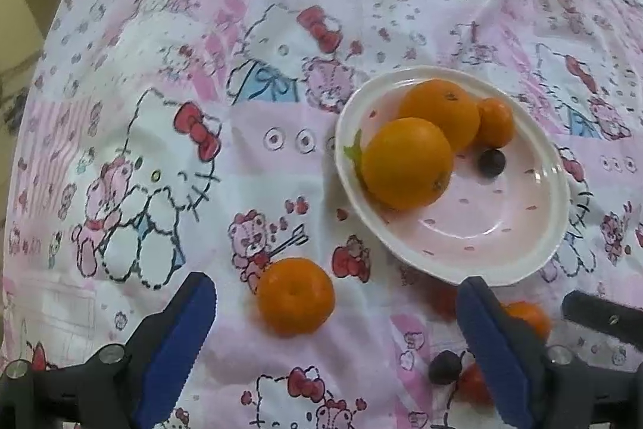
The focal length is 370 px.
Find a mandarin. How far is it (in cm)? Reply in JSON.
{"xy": [295, 295], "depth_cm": 19.2}
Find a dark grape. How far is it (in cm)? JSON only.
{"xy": [492, 162], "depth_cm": 28.8}
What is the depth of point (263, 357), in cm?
19.4
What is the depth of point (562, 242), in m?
0.262
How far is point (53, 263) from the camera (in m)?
0.185
